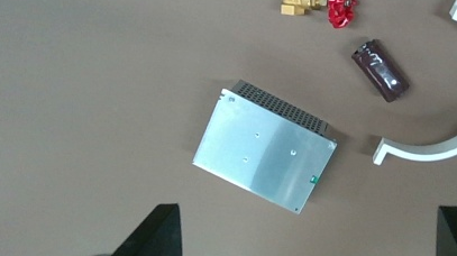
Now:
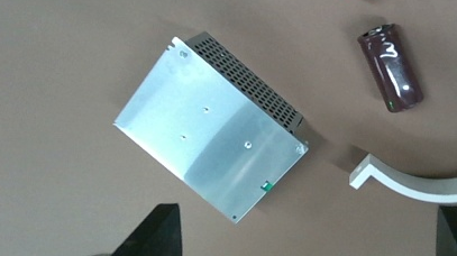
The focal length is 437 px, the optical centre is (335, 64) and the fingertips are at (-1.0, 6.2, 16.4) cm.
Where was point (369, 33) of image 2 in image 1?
[358, 50]
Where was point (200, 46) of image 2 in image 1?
[241, 91]
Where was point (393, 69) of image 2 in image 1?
[382, 71]
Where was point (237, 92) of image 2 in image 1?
[276, 116]
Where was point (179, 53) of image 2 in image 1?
[228, 99]
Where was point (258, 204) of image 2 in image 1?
[312, 195]
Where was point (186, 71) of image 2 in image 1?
[237, 111]
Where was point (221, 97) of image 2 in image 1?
[266, 123]
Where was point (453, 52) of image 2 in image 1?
[421, 48]
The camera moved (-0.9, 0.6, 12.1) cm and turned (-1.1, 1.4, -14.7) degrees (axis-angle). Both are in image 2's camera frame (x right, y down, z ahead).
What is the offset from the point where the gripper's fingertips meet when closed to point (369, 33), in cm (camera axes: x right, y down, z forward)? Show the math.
Match in image 1: (358, 50)
Lens distortion: small
Corrected for the turn = (358, 50) rotated by (1.1, -1.4, 14.7) degrees = (351, 47)
Shift in x = 351 - 369 = -18 px
Pixels from centre = 351 - 335 = 16 px
Depth = (focal length × move right - pixels from centre × move ahead) / shift = (437 × (-0.9) - 16 × 12.1) / (-18) = (-393.3 - 193.6) / (-18) = -586.9 / (-18) = 32.6 cm
Right of the camera = (x - centre x) × depth / focal length = (369 - 335) × 32.6 / 437 = 2.5 cm
Down from the camera = (y - centre y) × depth / focal length = (33 - 64) × 32.6 / 437 = -2.3 cm
From the fingertips = (right, down, depth) - fingertips = (2.5, -2.3, 32.6) - (-1.0, 6.2, 16.4) = (3.5, -8.5, 16.2) cm
Would the fingertips close on that exact spot? no
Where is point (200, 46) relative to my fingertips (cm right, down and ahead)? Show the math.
Match in image 1: (241, 91)
Lens distortion: small
Corrected for the turn = (241, 91) rotated by (1.1, -1.4, 14.7) degrees = (227, 57)
Shift in x = 227 - 200 = 27 px
Pixels from centre = 227 - 335 = -108 px
Depth = (focal length × move right - pixels from centre × move ahead) / shift = (437 × (-0.9) - (-108) × 12.1) / 27 = (-393.3 - (-1306.8)) / 27 = 913.5 / 27 = 33.8 cm
Right of the camera = (x - centre x) × depth / focal length = (200 - 335) × 33.8 / 437 = -10.4 cm
Down from the camera = (y - centre y) × depth / focal length = (46 - 64) × 33.8 / 437 = -1.4 cm
From the fingertips = (right, down, depth) - fingertips = (-10.4, -1.4, 33.8) - (-1.0, 6.2, 16.4) = (-9.4, -7.6, 17.4) cm
Would the fingertips close on that exact spot? no
